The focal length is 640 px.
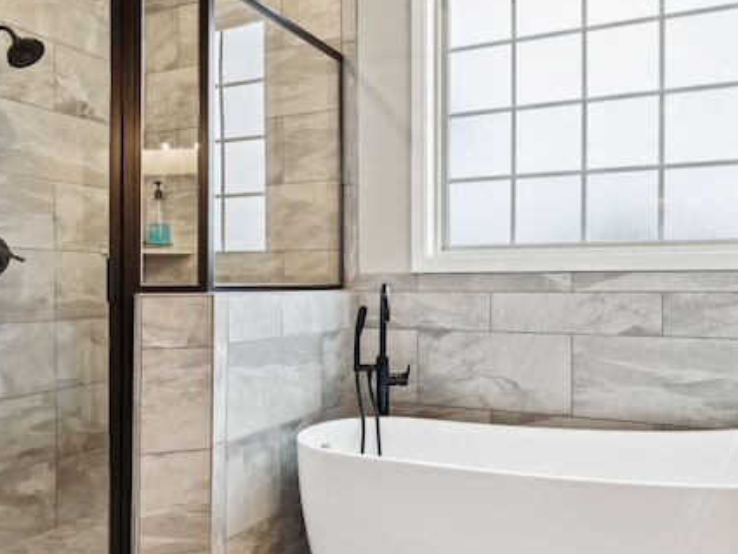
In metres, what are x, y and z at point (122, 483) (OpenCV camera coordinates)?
(-0.72, 0.60, 1.83)

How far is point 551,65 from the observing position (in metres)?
2.59

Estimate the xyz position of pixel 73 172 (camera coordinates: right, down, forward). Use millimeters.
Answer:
(-914, -321, 1988)

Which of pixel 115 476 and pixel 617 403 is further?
pixel 617 403

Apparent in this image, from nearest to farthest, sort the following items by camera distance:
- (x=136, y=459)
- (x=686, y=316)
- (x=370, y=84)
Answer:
1. (x=136, y=459)
2. (x=686, y=316)
3. (x=370, y=84)

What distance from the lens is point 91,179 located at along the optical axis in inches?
76.2

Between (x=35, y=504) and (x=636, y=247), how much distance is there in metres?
2.24

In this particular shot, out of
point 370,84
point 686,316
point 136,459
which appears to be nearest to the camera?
point 136,459

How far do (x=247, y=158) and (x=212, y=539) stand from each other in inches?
51.6

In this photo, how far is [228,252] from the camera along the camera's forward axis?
7.05 ft

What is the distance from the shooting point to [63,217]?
77.3 inches

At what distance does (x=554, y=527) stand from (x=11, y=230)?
1780 millimetres

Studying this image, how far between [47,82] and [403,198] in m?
1.35

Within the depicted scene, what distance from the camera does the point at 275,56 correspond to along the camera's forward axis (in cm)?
252

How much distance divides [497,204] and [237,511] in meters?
1.55

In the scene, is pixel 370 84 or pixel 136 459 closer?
pixel 136 459

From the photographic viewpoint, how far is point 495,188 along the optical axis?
105 inches

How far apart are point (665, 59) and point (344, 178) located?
1296 millimetres

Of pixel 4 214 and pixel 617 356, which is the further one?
pixel 617 356

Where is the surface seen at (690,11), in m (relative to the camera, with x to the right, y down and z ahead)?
(1.15, -0.95, 2.38)

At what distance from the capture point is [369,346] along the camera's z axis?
106 inches

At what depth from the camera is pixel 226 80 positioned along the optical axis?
221cm

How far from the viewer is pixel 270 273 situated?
2382mm
